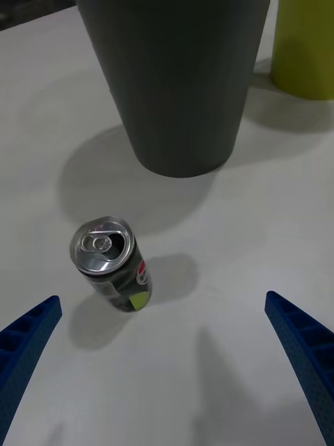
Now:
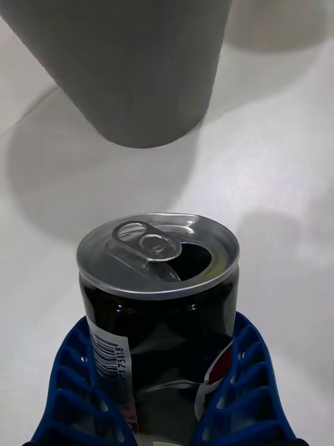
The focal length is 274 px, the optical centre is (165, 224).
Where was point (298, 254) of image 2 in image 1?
[283, 280]
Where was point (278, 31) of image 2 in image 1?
[295, 119]
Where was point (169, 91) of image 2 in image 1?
[196, 125]
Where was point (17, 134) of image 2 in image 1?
[78, 150]
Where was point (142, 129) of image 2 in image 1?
[172, 154]
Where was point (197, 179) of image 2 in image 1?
[207, 204]
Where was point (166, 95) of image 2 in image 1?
[194, 128]
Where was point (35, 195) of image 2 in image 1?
[76, 191]
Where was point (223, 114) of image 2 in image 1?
[239, 164]
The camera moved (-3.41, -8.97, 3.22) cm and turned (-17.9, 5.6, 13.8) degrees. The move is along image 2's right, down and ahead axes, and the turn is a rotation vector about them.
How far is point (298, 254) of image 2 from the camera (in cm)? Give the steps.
Same point in image 1: (283, 280)
Lens distortion: small
Without the rotation = (283, 280) rotated by (17.9, -5.6, -13.8) degrees = (252, 168)
Parallax in y = 168 − 254 = -86 px
Pixels from centre = 168 − 224 = -56 px
Depth = (focal length × move down − pixels from centre × move ahead) / parallax = (274 × (-8.97) − (-56) × 3.22) / (-86) = (-2457.78 − (-180.32)) / (-86) = -2277.46 / (-86) = 26.5 cm
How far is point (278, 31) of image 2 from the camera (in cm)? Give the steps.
Same point in image 1: (295, 119)
Lens distortion: small
Without the rotation = (295, 119) rotated by (17.9, -5.6, -13.8) degrees = (243, -21)
Parallax in y = -21 − 31 = -52 px
Pixels from centre = -21 − 224 = -245 px
Depth = (focal length × move down − pixels from centre × move ahead) / parallax = (274 × (-8.97) − (-245) × 3.22) / (-52) = (-2457.78 − (-788.9)) / (-52) = -1668.88 / (-52) = 32.1 cm
